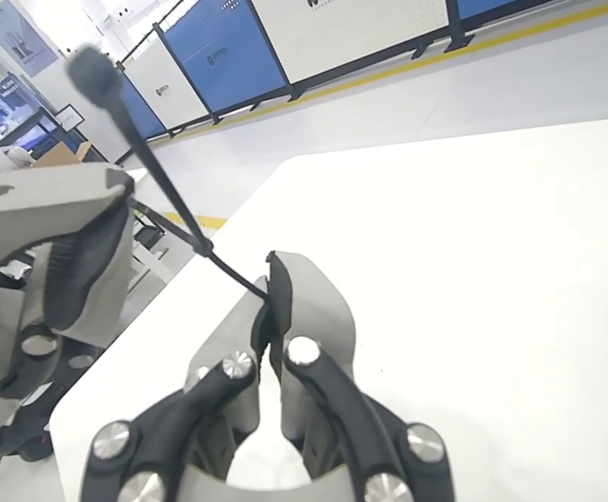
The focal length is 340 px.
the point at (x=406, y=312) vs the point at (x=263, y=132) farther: point at (x=263, y=132)
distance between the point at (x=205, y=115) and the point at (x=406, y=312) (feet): 13
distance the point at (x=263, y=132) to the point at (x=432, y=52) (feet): 4
